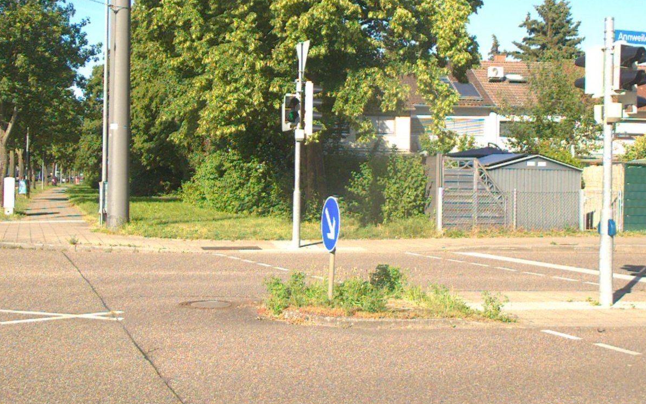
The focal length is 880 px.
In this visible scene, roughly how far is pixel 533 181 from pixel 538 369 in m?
15.9

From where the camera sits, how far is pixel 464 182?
72.0 ft

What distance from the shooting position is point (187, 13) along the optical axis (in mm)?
22430

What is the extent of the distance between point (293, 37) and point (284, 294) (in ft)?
36.3

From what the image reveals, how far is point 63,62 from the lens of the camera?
3754cm

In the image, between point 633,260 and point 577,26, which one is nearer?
point 633,260

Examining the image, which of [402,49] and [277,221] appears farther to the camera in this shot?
[277,221]

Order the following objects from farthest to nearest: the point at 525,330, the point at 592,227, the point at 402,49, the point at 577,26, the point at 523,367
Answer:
the point at 577,26 → the point at 592,227 → the point at 402,49 → the point at 525,330 → the point at 523,367

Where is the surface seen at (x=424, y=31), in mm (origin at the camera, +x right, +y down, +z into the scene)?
(2513, -4039, 21942)

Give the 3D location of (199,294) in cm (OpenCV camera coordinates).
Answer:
(-162, 116, 1151)

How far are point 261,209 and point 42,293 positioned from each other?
19335 millimetres

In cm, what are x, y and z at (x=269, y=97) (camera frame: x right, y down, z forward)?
(-128, -239, 2100)

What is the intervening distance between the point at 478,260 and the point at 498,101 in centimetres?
3239

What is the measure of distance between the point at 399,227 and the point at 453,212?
145cm

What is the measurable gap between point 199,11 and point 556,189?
33.1 ft

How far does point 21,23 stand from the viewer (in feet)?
114

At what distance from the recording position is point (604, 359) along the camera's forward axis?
7882 millimetres

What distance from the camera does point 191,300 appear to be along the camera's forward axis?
35.6 feet

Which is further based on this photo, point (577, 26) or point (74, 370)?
point (577, 26)

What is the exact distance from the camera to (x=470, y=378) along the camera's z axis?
6952 mm

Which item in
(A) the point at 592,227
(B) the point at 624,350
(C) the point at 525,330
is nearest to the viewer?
(B) the point at 624,350

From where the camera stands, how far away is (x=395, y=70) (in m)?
21.3

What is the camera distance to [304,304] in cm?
977
